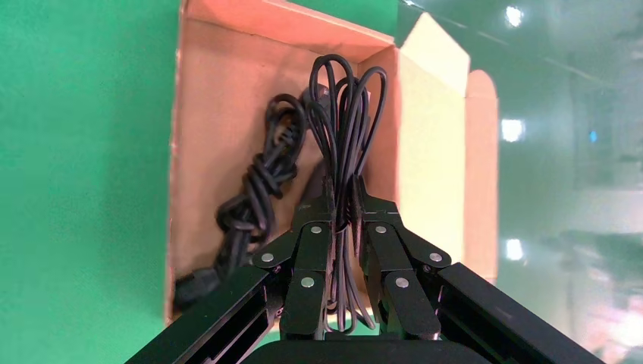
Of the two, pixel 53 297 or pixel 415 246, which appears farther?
pixel 53 297

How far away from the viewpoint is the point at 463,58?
0.40m

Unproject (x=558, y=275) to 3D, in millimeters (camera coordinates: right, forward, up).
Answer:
(388, 541, -149)

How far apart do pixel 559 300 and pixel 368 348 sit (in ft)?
2.06

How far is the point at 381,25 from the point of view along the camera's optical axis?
0.36 metres

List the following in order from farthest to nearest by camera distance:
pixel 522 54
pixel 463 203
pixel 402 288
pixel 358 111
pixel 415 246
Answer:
pixel 522 54, pixel 463 203, pixel 358 111, pixel 415 246, pixel 402 288

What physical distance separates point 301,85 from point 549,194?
466 mm

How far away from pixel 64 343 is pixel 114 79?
18.2cm

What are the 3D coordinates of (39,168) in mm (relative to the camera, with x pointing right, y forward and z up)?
(-184, 212, 11)

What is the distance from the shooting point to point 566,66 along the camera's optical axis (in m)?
0.58

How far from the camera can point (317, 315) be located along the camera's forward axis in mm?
78

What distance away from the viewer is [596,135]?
0.63 meters

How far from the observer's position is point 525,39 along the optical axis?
20.19 inches

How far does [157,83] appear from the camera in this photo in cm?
24.7

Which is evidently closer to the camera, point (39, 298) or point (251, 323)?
point (251, 323)

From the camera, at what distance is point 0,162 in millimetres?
203

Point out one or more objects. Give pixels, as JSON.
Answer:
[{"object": "looped thin mouse cable", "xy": [345, 114]}, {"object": "power cord", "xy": [258, 189]}]

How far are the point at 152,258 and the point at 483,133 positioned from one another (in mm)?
417
